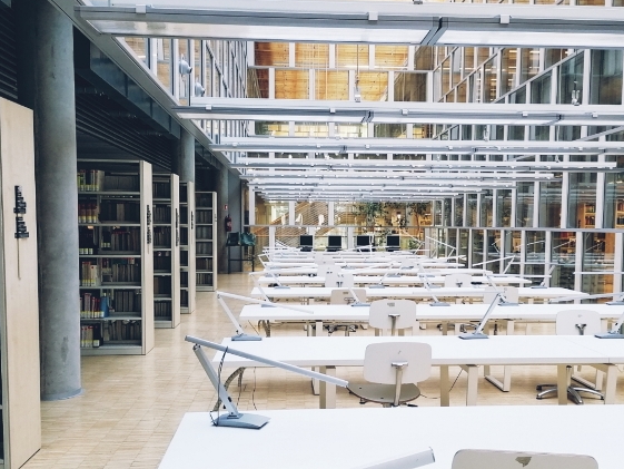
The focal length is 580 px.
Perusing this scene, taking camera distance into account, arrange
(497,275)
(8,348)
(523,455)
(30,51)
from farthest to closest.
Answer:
(497,275) → (30,51) → (8,348) → (523,455)

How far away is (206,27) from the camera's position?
3.08 metres

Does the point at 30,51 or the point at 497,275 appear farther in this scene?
the point at 497,275

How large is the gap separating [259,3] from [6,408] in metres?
2.78

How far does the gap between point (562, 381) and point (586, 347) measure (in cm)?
51

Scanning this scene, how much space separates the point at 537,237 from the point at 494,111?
290 inches

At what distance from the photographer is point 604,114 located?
5.06 m

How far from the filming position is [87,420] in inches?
182

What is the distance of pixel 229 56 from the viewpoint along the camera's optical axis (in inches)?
533

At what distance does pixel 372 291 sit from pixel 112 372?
3471 mm

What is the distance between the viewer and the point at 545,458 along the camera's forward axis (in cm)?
167

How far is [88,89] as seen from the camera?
6.89 metres

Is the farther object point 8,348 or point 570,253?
point 570,253

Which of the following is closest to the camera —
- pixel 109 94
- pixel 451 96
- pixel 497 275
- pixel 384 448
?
pixel 384 448

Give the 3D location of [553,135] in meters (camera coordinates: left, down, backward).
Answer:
(-4.06, -1.67, -9.50)

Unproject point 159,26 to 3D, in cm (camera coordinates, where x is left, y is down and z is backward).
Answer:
(80, -109, -309)

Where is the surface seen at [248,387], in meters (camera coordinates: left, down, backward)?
(0.61, 1.49, -5.69)

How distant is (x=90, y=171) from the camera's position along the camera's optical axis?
6525mm

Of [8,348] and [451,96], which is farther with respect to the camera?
[451,96]

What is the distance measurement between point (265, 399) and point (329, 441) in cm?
318

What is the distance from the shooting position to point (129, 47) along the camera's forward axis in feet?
18.0

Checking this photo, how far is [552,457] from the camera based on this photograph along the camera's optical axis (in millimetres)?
1673

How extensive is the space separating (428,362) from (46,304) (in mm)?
3313
